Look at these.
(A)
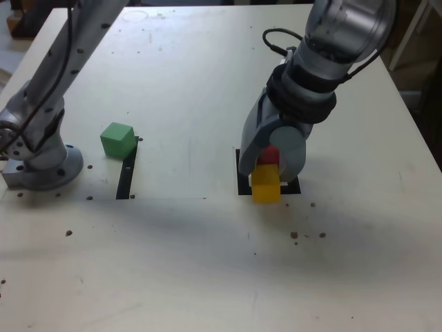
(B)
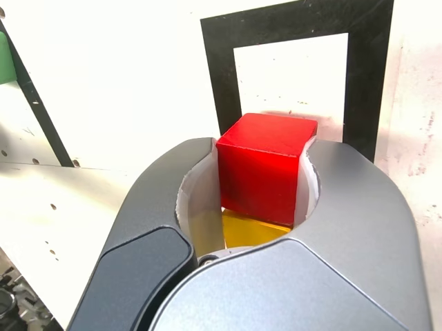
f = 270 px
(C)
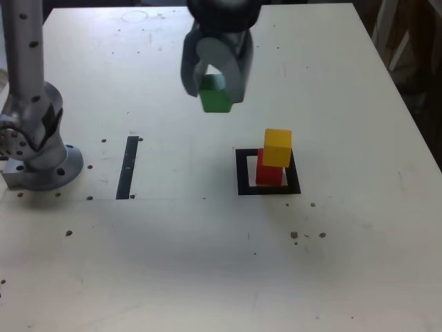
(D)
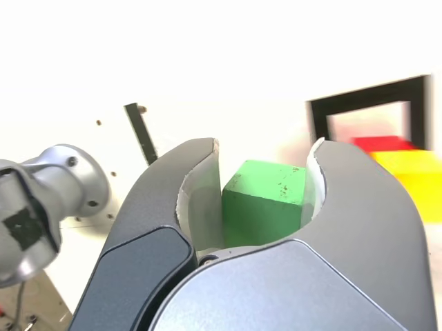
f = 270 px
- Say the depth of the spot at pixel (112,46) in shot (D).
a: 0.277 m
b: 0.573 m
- a
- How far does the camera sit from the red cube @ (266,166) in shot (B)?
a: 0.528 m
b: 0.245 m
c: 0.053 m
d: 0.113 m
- d
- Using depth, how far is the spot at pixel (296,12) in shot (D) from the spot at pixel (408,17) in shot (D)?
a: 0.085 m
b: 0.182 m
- a
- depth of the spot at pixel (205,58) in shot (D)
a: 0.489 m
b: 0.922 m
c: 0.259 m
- c
